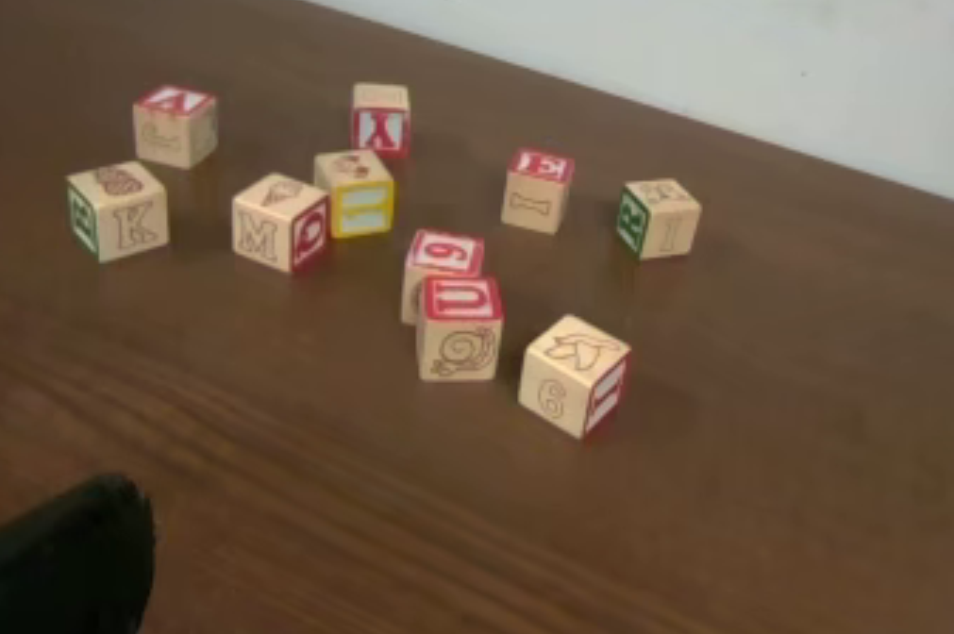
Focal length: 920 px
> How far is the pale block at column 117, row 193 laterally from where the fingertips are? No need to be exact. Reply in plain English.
I need to move sideways to line up with the pale block at column 117, row 193, and the move is 20 centimetres to the left.
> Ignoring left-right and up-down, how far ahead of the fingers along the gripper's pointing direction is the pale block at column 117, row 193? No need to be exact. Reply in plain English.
Along the gripper's pointing direction, the pale block at column 117, row 193 lies ahead of the fingertips by 28 centimetres.
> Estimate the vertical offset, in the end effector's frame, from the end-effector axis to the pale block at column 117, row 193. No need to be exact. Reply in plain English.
The up/down move of the end effector in its own frame that lines it up with the pale block at column 117, row 193 is 9 centimetres down.
